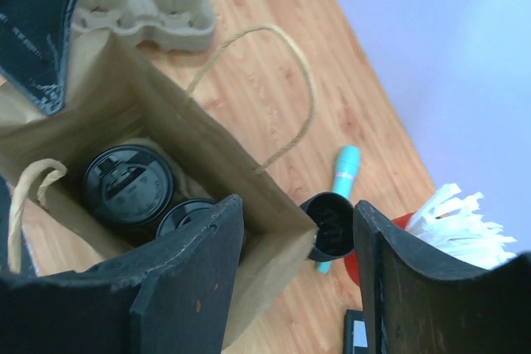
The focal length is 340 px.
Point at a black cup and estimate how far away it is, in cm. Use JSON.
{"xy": [329, 207], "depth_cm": 49.5}
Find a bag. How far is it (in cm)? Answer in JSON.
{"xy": [103, 82], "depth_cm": 28.7}
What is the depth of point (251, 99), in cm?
61.9
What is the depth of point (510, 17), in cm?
57.2
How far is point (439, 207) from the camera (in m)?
0.472
